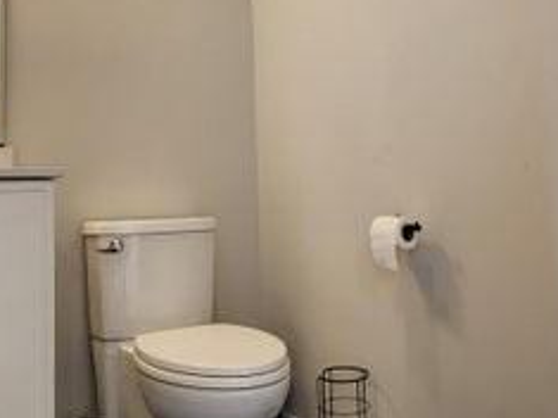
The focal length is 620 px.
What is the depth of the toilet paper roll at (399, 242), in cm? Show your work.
Endpoints: (394, 214), (394, 271)
Actual size ~ 14.1 cm
Size in the image = 271 - 214 = 57 px
Depth = focal length * actual size / size in the image = 620 * 14.1 / 57 = 153.4 cm
